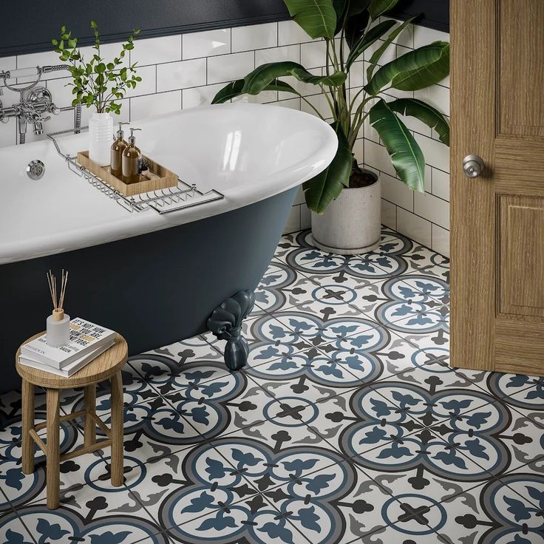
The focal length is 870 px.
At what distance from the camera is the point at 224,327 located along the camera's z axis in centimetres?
344

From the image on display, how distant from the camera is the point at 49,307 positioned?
294 centimetres

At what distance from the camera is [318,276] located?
4.39 m

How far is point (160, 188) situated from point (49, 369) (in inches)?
40.8

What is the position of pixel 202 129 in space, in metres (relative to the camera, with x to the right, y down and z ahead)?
(-0.32, -0.66, 4.02)

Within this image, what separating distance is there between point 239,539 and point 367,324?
4.92ft

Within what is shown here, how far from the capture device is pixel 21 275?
2801 millimetres

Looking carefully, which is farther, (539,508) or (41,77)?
(41,77)

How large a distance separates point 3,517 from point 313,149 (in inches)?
72.9

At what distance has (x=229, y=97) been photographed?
431 centimetres

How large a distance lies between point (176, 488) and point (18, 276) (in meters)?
0.86

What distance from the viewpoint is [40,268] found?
2.81m

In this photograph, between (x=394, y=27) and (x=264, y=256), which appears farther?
(x=394, y=27)

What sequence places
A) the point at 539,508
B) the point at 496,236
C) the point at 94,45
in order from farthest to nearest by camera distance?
1. the point at 94,45
2. the point at 496,236
3. the point at 539,508

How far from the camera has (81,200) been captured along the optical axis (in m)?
3.90

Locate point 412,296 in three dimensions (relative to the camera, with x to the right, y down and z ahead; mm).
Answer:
(678, 116, 4176)

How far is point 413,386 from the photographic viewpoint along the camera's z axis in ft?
11.2

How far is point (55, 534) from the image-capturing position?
2656 millimetres

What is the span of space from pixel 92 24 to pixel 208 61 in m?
0.80

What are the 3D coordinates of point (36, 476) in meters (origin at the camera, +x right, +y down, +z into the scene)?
(-0.79, 0.69, 2.92)

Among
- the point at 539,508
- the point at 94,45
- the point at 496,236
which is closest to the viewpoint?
the point at 539,508

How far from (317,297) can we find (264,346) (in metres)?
0.53

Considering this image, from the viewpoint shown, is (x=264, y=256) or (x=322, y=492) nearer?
(x=322, y=492)
